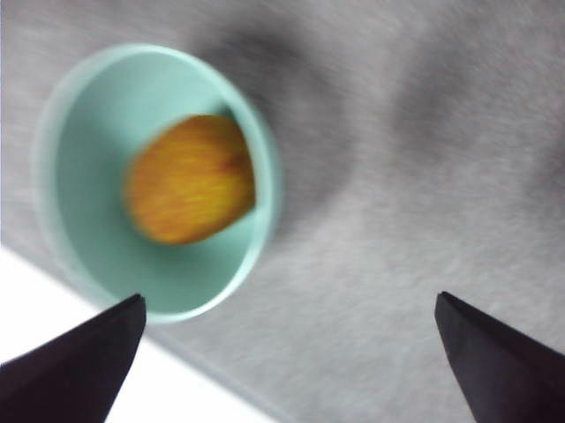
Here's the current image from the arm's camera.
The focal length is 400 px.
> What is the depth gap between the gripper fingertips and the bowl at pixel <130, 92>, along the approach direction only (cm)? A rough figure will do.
10
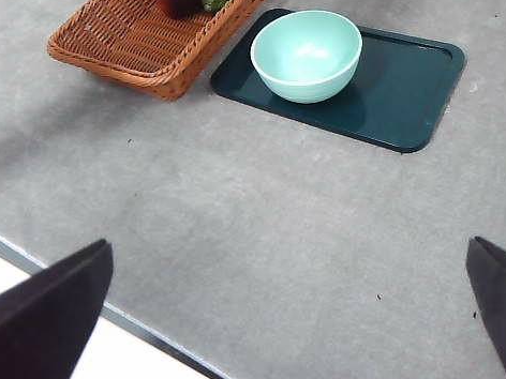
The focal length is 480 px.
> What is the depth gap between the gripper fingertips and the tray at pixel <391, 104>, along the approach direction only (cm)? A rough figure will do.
40
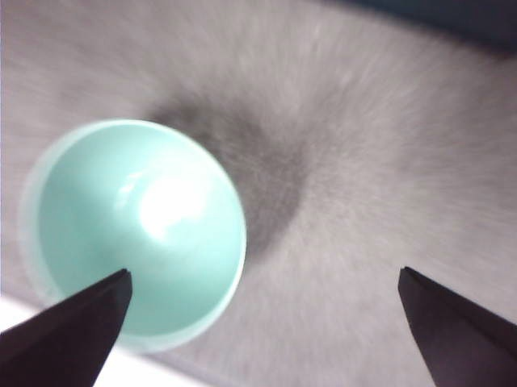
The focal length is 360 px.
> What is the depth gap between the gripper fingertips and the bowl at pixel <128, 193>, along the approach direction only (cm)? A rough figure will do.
11
